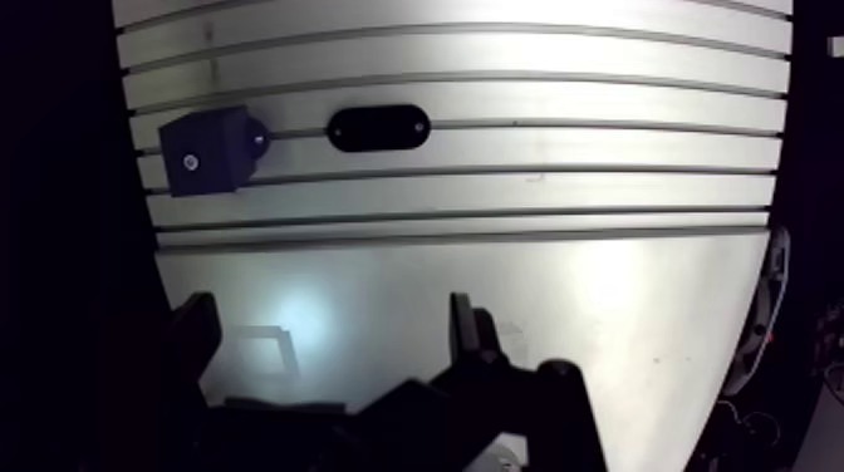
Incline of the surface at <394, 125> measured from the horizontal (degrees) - 8°
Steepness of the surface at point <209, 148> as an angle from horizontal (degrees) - 1°
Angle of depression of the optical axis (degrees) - 68°
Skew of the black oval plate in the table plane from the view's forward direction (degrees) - 88°
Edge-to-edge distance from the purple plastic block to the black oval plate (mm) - 67 millimeters
